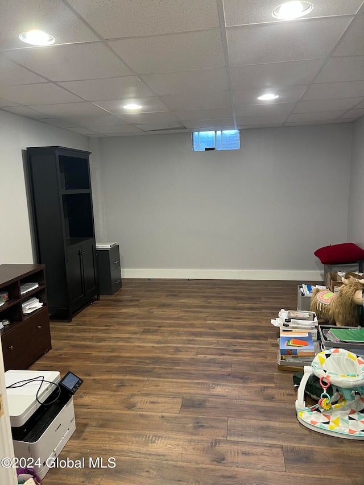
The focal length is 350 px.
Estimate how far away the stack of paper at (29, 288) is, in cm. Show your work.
Edges: (20, 292), (38, 283)
Actual span ≈ 19.2 cm
Apparent span = √((38 - 20)² + (292 - 283)²) = 20 px
Distance = focal length · actual span / apparent span = 350 · 19.2 / 20 = 336.0 cm
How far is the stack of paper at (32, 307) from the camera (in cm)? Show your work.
Edges: (22, 313), (42, 302)
Actual span ≈ 21.4 cm
Apparent span = √((42 - 22)² + (313 - 302)²) = 23 px
Distance = focal length · actual span / apparent span = 350 · 21.4 / 23 = 325.7 cm
